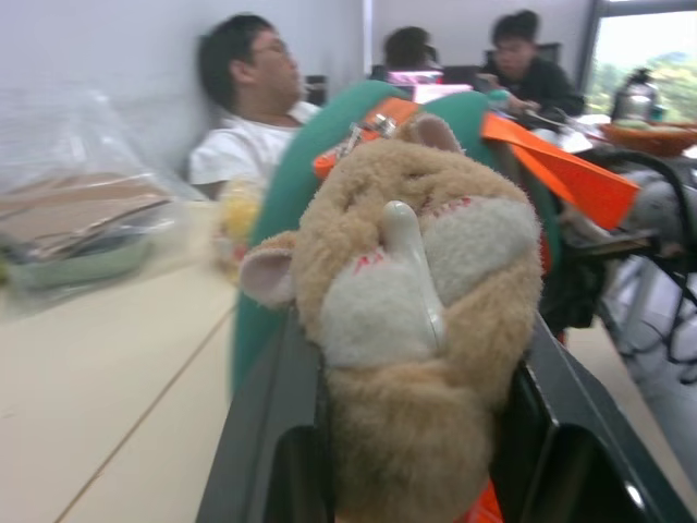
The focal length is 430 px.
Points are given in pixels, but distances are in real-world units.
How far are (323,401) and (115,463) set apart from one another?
37.1 cm

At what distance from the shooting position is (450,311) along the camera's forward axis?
0.068 metres

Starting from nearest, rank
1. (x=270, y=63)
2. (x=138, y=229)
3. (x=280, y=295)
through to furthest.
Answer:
(x=280, y=295) < (x=138, y=229) < (x=270, y=63)

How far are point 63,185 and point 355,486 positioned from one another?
2.471ft

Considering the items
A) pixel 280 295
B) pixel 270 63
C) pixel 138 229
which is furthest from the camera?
pixel 270 63

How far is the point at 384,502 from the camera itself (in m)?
0.065

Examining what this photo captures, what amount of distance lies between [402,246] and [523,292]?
21 millimetres

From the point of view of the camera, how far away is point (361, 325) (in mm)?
66

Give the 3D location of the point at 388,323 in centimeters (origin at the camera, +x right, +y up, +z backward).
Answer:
(0.6, -0.9, -6.5)

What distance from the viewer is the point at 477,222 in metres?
0.073

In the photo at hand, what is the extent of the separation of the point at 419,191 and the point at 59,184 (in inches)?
29.40

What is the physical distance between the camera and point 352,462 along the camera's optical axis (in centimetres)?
6.4

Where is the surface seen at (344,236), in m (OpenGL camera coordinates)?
(-0.001, 0.005, -0.076)

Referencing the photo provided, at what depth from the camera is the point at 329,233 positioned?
77 mm

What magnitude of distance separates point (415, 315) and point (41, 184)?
0.770 meters

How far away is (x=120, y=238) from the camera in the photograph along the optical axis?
0.600m

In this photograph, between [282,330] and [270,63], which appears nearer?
[282,330]

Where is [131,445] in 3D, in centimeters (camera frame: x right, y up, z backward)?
(-18.6, -15.5, -36.4)

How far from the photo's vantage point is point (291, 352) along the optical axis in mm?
66

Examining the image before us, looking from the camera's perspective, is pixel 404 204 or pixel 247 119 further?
pixel 247 119

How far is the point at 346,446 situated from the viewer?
6.4cm

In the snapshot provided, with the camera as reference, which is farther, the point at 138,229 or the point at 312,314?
the point at 138,229

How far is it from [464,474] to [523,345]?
0.021 m
